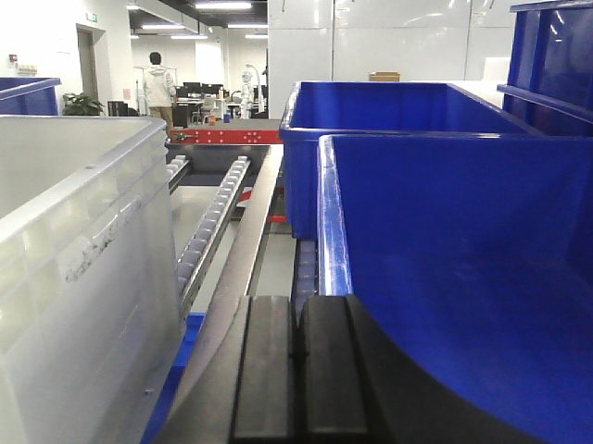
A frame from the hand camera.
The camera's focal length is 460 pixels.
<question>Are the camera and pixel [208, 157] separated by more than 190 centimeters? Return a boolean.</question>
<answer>false</answer>
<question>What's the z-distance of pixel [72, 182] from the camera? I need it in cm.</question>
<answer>Around 25.5 centimeters.</answer>
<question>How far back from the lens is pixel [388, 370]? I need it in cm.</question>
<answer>Pixel [388, 370] sits about 8.2 centimeters away.</answer>
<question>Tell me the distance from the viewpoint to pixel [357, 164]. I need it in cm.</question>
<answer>Depth: 58.8 centimeters.</answer>
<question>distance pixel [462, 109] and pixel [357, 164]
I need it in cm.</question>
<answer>I get 51.6 centimeters.</answer>
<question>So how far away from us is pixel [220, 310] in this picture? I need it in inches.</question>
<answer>About 17.4 inches.</answer>
